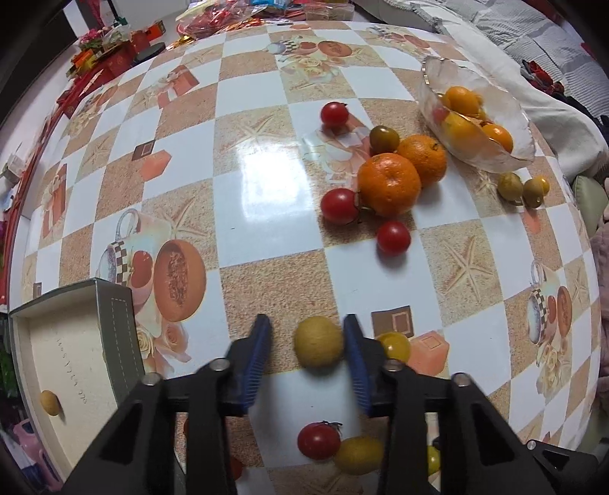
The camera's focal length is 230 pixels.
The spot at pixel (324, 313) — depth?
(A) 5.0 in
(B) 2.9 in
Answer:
(A) 5.0 in
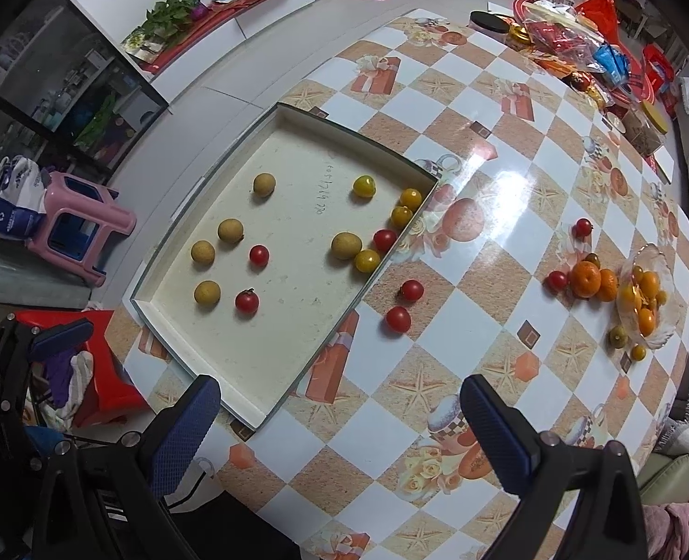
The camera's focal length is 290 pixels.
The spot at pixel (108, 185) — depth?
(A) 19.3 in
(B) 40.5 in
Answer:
(B) 40.5 in
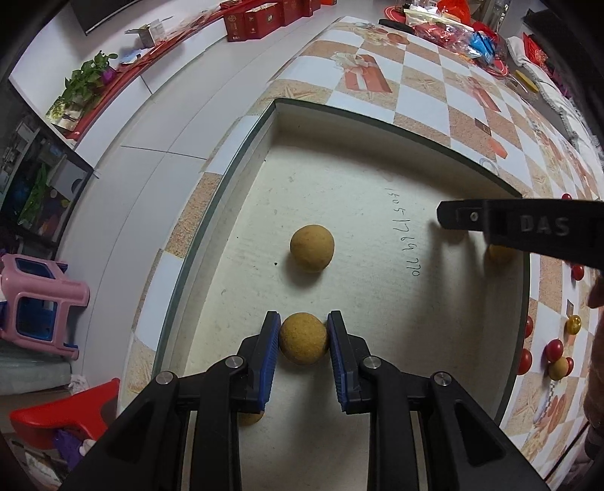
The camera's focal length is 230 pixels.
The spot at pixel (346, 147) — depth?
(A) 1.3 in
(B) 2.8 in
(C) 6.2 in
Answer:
(C) 6.2 in
